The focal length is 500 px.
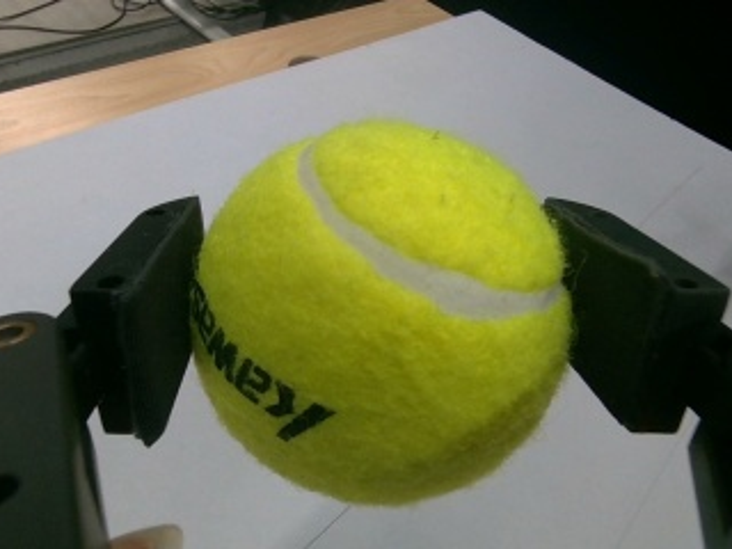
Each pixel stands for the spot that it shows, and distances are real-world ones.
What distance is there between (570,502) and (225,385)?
8.47 inches

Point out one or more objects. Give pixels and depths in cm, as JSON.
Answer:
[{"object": "yellow tennis ball", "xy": [380, 307], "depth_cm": 6.8}]

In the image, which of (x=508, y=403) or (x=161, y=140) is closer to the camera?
(x=508, y=403)

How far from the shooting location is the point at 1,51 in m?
1.481

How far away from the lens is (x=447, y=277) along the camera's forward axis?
2.78 inches

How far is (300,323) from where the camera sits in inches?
2.79

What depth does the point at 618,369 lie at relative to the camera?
8.8 centimetres

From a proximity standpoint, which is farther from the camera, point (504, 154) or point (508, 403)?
point (504, 154)

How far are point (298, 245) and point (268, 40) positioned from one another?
1.661ft

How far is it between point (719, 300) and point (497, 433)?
0.127 feet

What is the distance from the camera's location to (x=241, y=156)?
0.346m

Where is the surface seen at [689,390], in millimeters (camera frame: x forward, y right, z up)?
(82, 51, -18)

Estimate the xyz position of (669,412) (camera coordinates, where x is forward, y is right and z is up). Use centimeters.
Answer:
(8.5, 5.0, -2.3)

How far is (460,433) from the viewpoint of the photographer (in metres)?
0.073

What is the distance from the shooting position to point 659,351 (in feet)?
0.265

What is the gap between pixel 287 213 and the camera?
0.074 meters

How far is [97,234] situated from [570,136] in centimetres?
39.7

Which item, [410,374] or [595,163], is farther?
[595,163]
